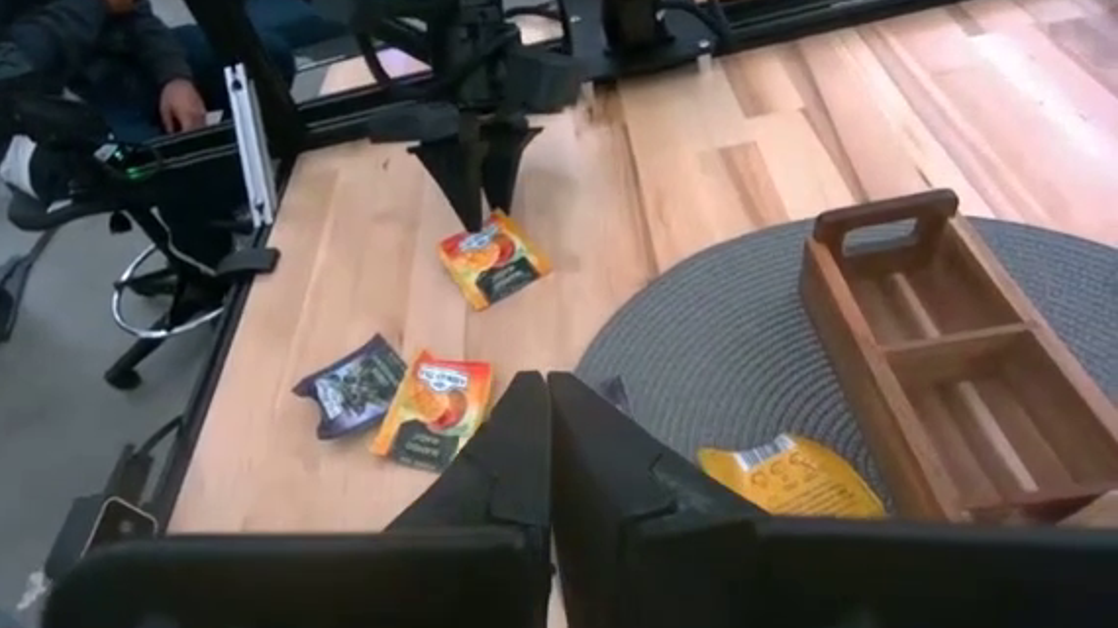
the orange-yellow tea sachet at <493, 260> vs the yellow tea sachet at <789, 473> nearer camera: the yellow tea sachet
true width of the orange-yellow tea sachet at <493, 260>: 6.1 cm
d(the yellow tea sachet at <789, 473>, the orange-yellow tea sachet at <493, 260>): 25.0 cm
